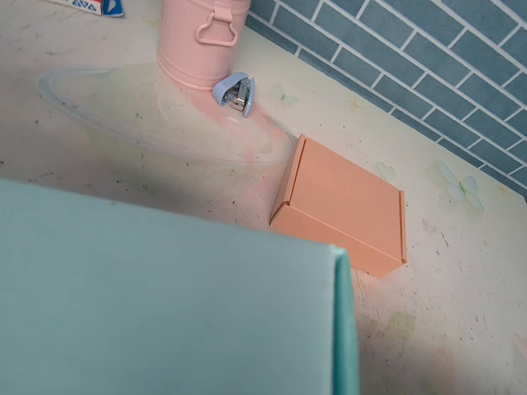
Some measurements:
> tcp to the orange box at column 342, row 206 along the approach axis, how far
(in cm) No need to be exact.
About 21 cm.
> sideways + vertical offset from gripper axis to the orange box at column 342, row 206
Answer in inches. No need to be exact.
2 in right, 3 in down.
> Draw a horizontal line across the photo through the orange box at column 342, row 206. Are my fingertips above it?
No.
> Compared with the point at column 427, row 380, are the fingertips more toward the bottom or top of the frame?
Top.
